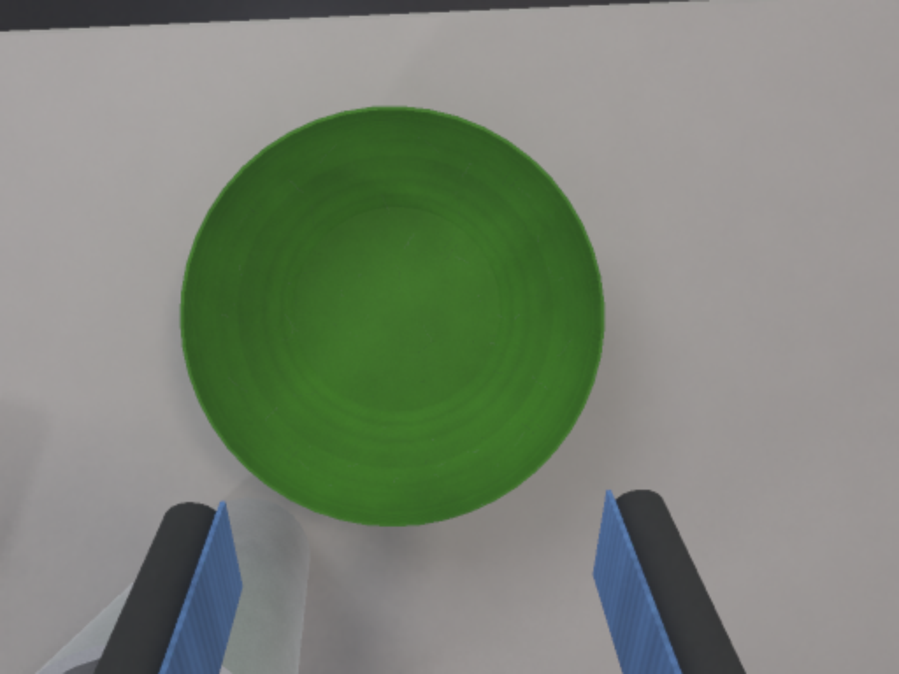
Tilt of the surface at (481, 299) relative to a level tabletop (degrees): 0
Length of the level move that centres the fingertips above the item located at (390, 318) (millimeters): 33
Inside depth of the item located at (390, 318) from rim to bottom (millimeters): 43
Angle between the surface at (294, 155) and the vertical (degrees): 21
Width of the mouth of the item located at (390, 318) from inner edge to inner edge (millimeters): 127
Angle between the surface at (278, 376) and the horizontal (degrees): 50
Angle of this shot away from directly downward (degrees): 9
